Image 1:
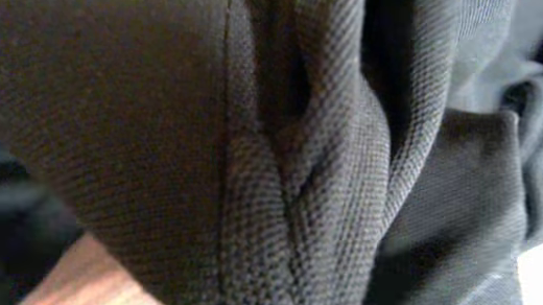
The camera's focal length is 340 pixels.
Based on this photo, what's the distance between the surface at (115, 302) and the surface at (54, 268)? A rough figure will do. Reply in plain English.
Somewhere around 30 mm.
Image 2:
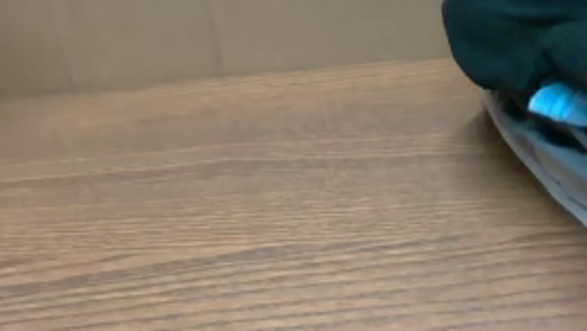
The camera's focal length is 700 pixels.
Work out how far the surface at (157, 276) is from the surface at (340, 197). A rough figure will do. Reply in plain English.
About 127 mm.
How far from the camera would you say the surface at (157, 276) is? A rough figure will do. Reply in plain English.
408 mm, roughly.
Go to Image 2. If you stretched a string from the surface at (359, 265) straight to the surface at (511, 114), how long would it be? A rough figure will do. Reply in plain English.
Around 140 mm.
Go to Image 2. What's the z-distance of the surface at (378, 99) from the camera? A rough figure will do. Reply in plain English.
About 567 mm from the camera.
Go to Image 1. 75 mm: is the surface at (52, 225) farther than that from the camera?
yes
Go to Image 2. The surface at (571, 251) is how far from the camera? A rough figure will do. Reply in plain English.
I'd estimate 386 mm.
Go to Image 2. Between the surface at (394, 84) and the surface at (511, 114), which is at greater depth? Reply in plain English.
That's the surface at (394, 84).
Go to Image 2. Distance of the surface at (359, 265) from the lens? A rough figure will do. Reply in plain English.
398 mm, roughly.
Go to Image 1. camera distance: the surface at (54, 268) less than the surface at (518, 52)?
yes
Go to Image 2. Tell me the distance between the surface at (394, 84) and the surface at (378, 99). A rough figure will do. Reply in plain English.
Estimated: 29 mm.
